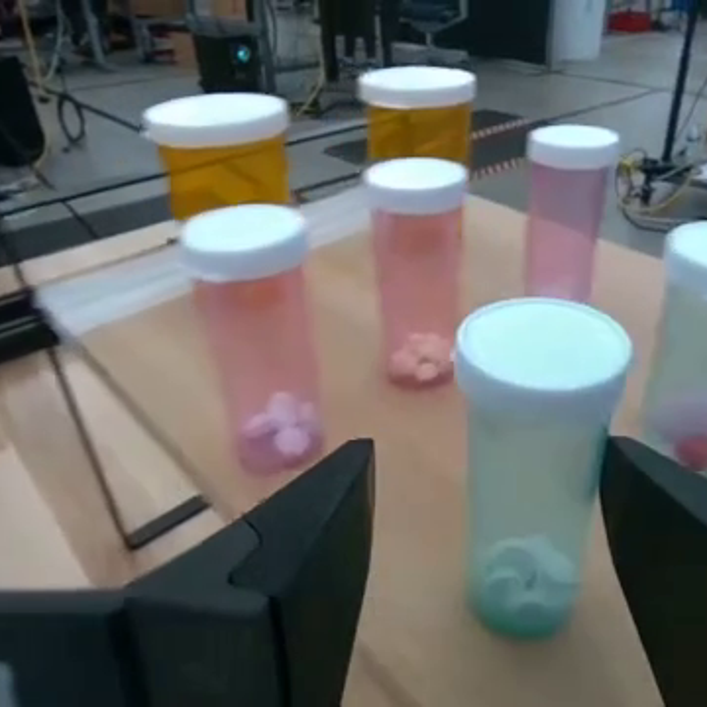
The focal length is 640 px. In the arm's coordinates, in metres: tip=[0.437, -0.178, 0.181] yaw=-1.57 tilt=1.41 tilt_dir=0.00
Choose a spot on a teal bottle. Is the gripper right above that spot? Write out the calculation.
Teal bottle: at (537, 466)
Going straight down, the gripper lands at: (491, 464)
Error right in the image ≈ 0.007 m
Error up in the image ≈ -0.008 m
Image right, in the arm's axes = (cos(yaw), sin(yaw)) = (cos(-1.57), sin(-1.57)) = (0.001, -1.000)
Image up, in the arm's axes = (-sin(yaw), cos(yaw)) = (1.000, 0.001)
Move = error right × image right + error up × image up = 0.007 × (0.001, -1.000) + (-0.008) × (1.000, 0.001) = (-0.008, -0.007) m
Target = tip + move = (0.437, -0.178) + (-0.008, -0.007) = (0.429, -0.185) m
Distance to move = √((-0.008)² + (-0.007)²) = 0.011 m
Lined up (within 0.02 m)? 0.011 < 0.02, so yes
